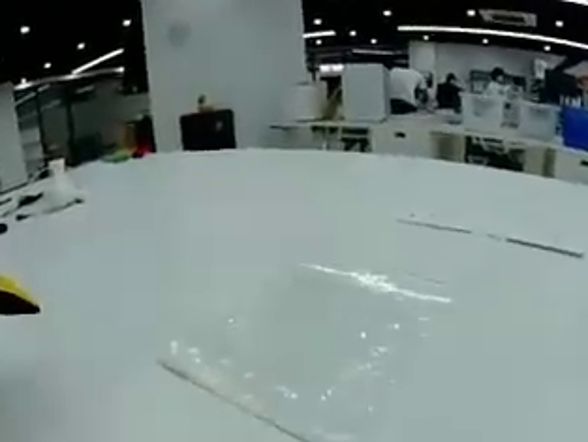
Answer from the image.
(1) Using depth, how far is pixel (207, 119) from pixel (198, 410)? Reply in plain English.
Solution: I get 98.9 inches.
(2) Using depth, how far is pixel (188, 418) from pixel (113, 392)? Reply in plain English.
Solution: I get 2.7 inches.
(3) Using depth, how far is pixel (188, 17) from pixel (566, 249)? Reply in plain English.
Solution: I get 112.6 inches.
(4) Let me know the depth of pixel (188, 17). Reply in plain English.
Solution: Looks like 102.0 inches.
